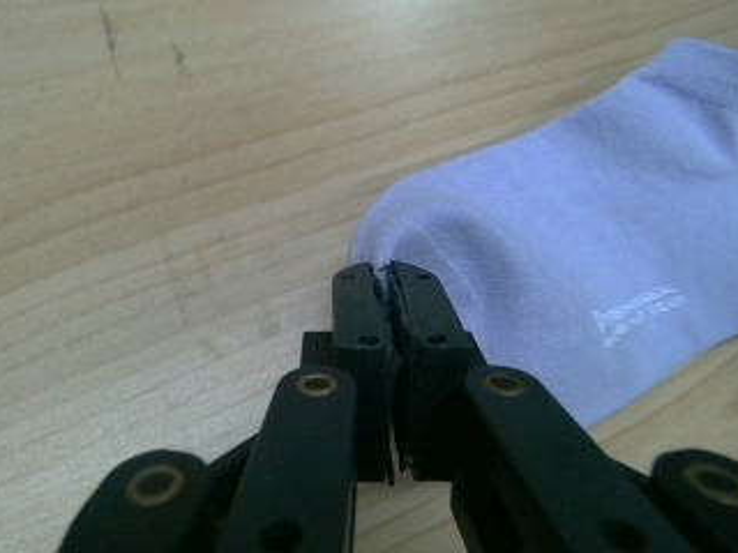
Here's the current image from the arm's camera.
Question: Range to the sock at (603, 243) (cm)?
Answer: 15.2 cm

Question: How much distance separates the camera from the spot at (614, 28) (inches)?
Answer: 8.2 in

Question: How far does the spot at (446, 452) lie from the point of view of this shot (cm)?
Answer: 8.1 cm

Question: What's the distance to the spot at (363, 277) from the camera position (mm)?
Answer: 101 mm

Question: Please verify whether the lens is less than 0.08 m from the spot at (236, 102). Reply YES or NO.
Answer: NO

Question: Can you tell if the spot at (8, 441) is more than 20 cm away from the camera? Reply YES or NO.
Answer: NO

